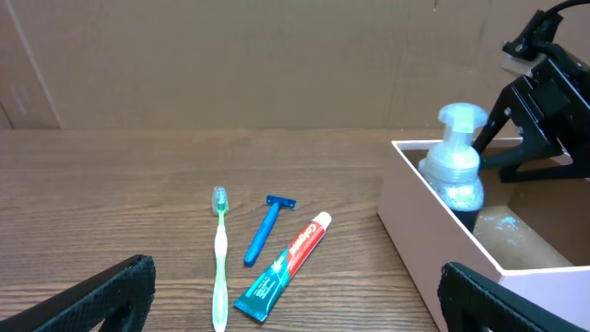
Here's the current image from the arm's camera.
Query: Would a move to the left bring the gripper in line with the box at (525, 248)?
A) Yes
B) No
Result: B
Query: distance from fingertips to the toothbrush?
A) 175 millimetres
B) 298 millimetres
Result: B
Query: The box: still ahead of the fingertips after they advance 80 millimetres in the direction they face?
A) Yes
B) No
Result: A
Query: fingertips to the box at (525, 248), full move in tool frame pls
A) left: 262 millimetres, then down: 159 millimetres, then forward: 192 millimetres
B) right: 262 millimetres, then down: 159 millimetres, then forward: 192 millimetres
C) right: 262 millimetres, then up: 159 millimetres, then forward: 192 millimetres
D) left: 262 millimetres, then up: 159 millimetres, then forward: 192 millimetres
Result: B
